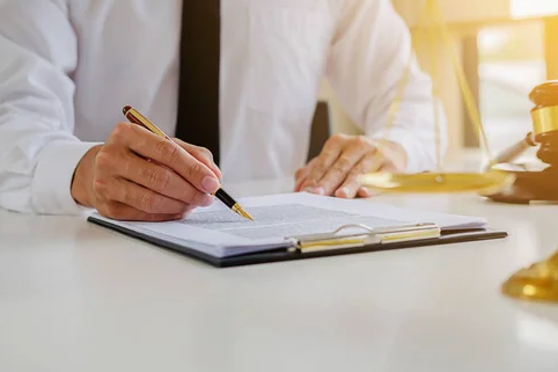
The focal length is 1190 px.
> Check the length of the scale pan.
11.8cm
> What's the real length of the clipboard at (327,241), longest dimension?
31.5cm
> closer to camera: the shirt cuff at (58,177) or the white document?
The white document
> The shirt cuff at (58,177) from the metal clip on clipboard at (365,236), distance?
41.8cm
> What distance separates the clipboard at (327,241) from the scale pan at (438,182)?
12.2cm
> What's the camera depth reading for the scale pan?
94.7cm
